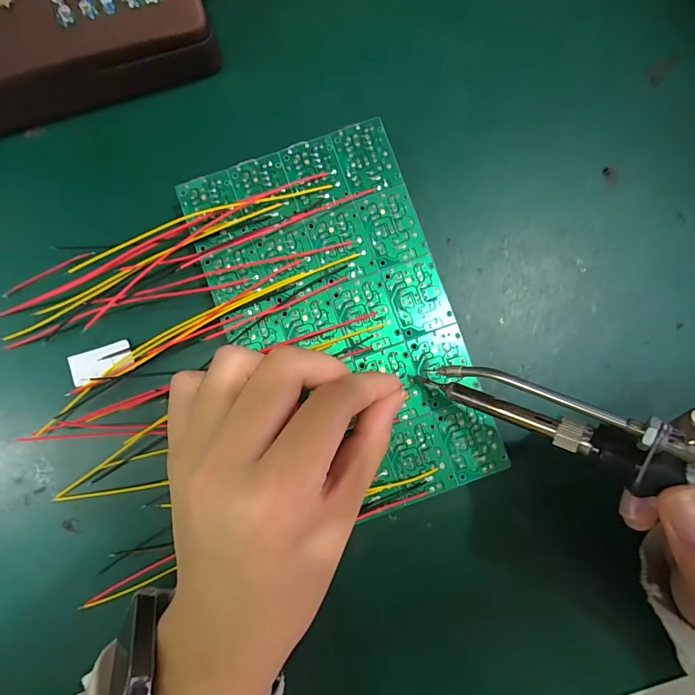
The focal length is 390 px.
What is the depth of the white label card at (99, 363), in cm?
18.9
